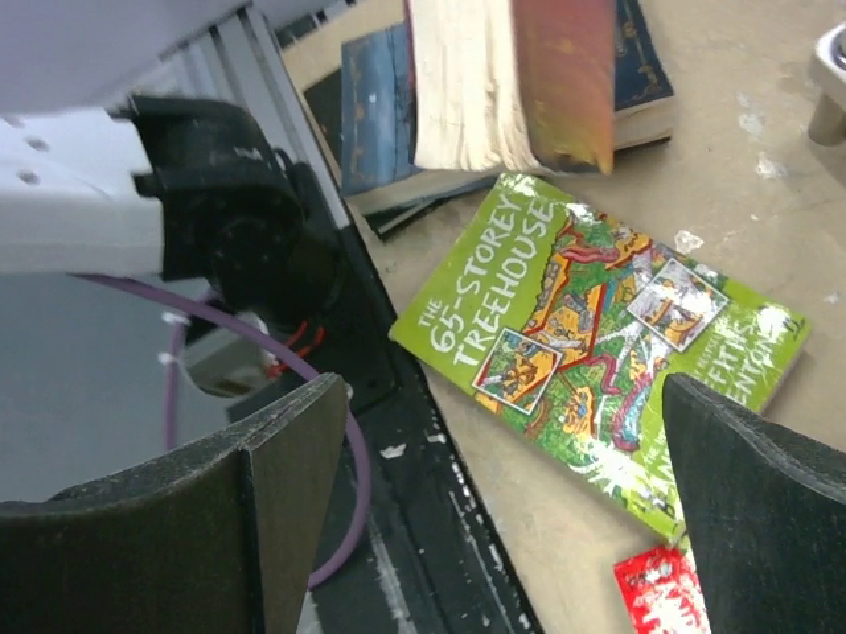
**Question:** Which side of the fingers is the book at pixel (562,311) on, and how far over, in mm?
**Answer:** right by 31 mm

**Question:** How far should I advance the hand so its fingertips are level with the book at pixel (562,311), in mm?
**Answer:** 127 mm

